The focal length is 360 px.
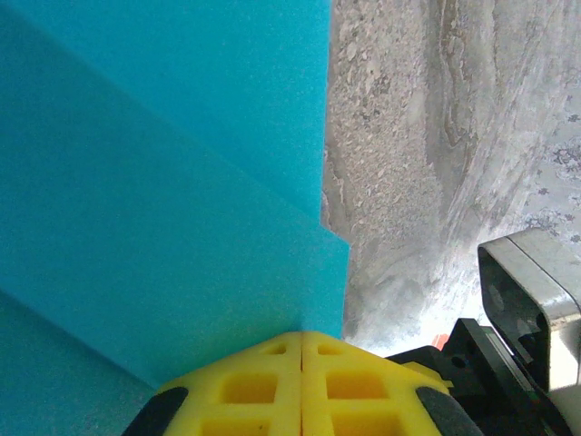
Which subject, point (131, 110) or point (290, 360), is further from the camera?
point (290, 360)

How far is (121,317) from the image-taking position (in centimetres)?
6.2

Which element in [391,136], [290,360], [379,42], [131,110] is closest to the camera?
[131,110]

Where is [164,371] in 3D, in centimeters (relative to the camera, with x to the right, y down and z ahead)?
(-2.6, 3.0, 7.0)

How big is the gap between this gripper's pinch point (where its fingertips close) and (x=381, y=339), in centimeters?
11.3

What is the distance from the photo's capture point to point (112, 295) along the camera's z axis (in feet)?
0.197

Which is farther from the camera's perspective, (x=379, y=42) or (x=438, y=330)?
(x=438, y=330)

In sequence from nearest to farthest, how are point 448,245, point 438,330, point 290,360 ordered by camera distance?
1. point 290,360
2. point 448,245
3. point 438,330

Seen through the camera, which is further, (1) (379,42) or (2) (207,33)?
(1) (379,42)

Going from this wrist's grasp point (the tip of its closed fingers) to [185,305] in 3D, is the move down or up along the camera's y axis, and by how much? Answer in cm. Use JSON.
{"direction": "up", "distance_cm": 1.8}

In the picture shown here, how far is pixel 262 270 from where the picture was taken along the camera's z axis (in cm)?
8.0

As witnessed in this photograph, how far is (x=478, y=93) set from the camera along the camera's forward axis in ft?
0.568

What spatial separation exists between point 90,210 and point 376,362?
59 millimetres

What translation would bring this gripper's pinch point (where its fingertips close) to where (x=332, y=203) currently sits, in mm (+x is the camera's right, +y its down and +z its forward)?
(10, -40, 11)

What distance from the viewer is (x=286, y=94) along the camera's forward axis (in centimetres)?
7.1

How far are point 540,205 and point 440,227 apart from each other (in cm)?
47.2

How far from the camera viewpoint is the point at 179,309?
70 mm

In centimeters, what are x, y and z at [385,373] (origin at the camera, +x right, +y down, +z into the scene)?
(1.7, 3.0, 6.7)

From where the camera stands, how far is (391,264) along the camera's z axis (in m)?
0.162

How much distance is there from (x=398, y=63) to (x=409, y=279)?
0.406 feet

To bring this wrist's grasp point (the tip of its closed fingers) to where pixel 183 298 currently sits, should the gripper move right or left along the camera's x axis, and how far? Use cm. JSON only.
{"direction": "left", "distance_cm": 2.3}

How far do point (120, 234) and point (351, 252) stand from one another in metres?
0.084

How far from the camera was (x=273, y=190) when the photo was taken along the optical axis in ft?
0.256

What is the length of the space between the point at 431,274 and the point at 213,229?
7.54 inches

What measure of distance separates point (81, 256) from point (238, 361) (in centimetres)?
3.7

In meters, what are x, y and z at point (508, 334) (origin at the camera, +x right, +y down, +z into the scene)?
(0.082, 0.045, 0.135)

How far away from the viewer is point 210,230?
0.226ft
